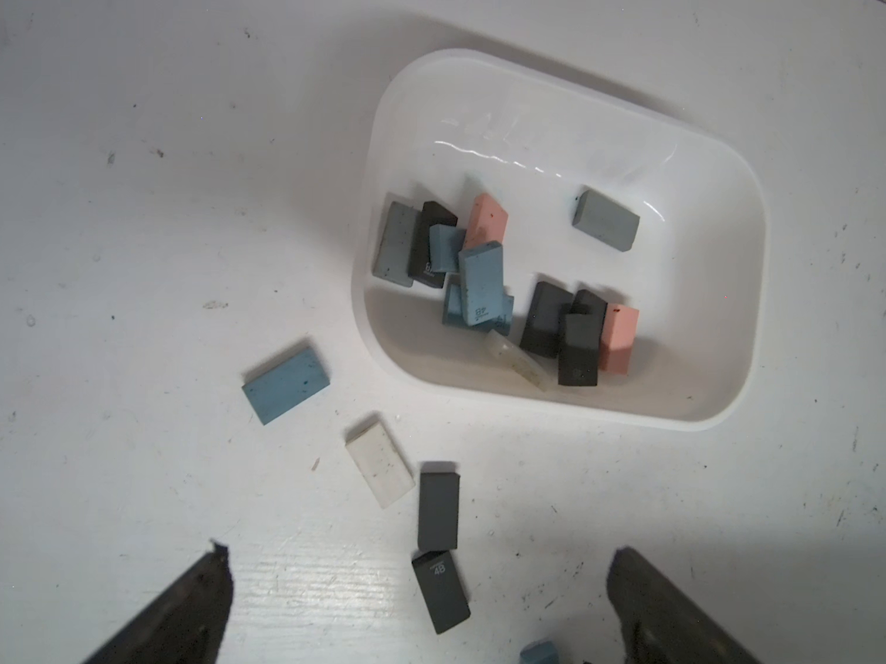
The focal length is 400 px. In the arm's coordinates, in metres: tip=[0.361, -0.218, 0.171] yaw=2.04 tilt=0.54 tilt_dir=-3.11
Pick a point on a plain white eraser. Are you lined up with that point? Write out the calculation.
Plain white eraser: at (372, 448)
Going straight down, the gripper lands at: (354, 438)
Error right in the picture ≈ 0.011 m
Error up in the picture ≈ -0.007 m
Picture right, in the arm's axes = (cos(yaw), sin(yaw)) = (cos(2.04), sin(2.04)) = (-0.452, 0.892)
Picture up, in the arm's axes = (-sin(yaw), cos(yaw)) = (-0.892, -0.452)
Move = error right * picture right + error up * picture up = 0.011 * (-0.452, 0.892) + (-0.007) * (-0.892, -0.452) = (0.001, 0.013) m
Goal = tip + move = (0.361, -0.218) + (0.001, 0.013) = (0.362, -0.205) m
Distance to move = sqrt(0.001^2 + 0.013^2) = 0.013 m
Lined up (within 0.02 m)? 0.013 < 0.02, so yes
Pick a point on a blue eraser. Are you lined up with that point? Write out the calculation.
Blue eraser: at (286, 385)
Going straight down, the gripper lands at: (354, 438)
Error right in the picture ≈ -0.039 m
Error up in the picture ≈ 0.031 m
Picture right, in the arm's axes = (cos(yaw), sin(yaw)) = (cos(2.04), sin(2.04)) = (-0.452, 0.892)
Picture up, in the arm's axes = (-sin(yaw), cos(yaw)) = (-0.892, -0.452)
Move = error right * picture right + error up * picture up = -0.039 * (-0.452, 0.892) + 0.031 * (-0.892, -0.452) = (-0.010, -0.049) m
Goal = tip + move = (0.361, -0.218) + (-0.010, -0.049) = (0.351, -0.267) m
Distance to move = sqrt((-0.010)^2 + (-0.049)^2) = 0.050 m
Lined up (within 0.02 m)? 0.050 >= 0.02, so no
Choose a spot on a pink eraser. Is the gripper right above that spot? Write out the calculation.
Pink eraser: at (618, 333)
Going straight down, the gripper lands at: (354, 438)
Error right in the picture ≈ 0.177 m
Error up in the picture ≈ 0.060 m
Picture right, in the arm's axes = (cos(yaw), sin(yaw)) = (cos(2.04), sin(2.04)) = (-0.452, 0.892)
Picture up, in the arm's axes = (-sin(yaw), cos(yaw)) = (-0.892, -0.452)
Move = error right * picture right + error up * picture up = 0.177 * (-0.452, 0.892) + 0.060 * (-0.892, -0.452) = (-0.134, 0.131) m
Goal = tip + move = (0.361, -0.218) + (-0.134, 0.131) = (0.227, -0.087) m
Distance to move = sqrt((-0.134)^2 + 0.131^2) = 0.187 m
Lined up (within 0.02 m)? 0.187 >= 0.02, so no
